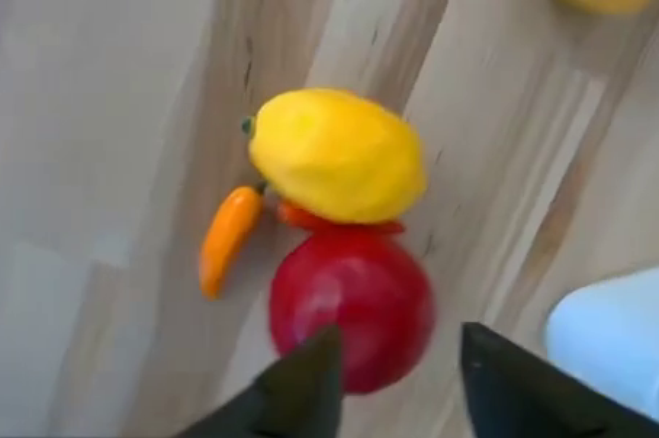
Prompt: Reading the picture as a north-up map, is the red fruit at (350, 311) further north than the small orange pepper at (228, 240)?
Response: no

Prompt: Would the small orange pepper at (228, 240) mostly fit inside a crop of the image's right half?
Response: no

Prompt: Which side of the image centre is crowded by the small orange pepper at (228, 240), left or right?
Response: left

